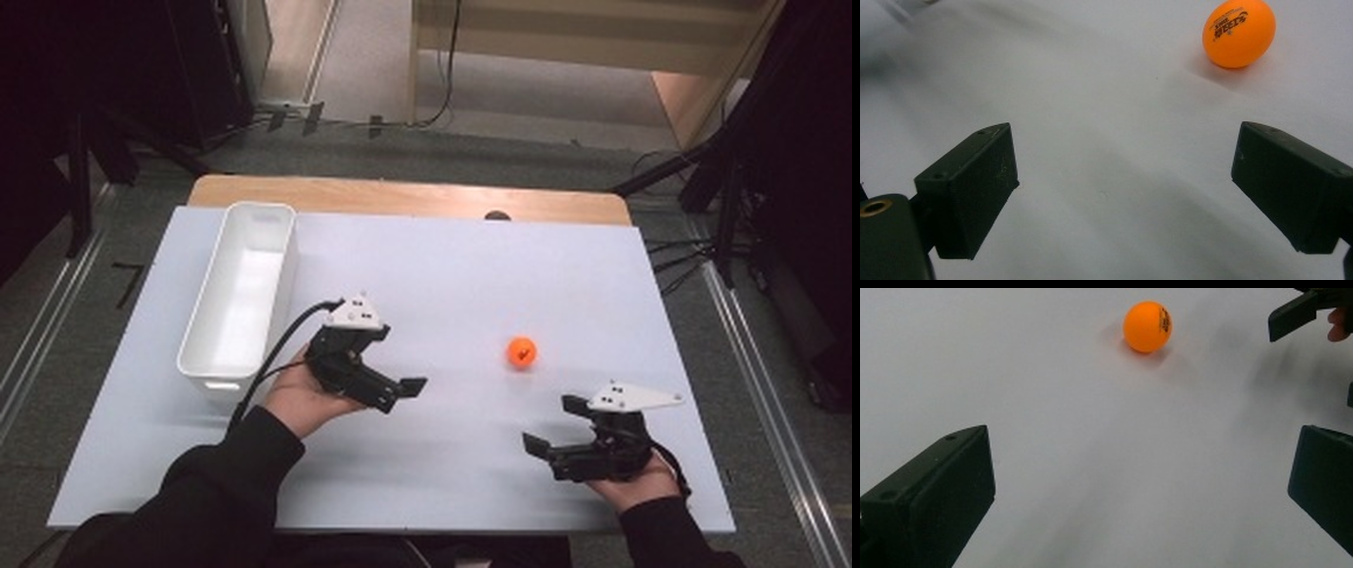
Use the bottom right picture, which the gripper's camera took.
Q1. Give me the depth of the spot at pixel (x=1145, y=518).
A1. 180 mm

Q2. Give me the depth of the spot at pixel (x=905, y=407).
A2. 192 mm

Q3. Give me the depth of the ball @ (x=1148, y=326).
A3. 238 mm

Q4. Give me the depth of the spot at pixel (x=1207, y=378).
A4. 262 mm

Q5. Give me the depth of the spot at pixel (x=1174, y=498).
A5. 191 mm

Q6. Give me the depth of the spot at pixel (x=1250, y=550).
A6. 180 mm

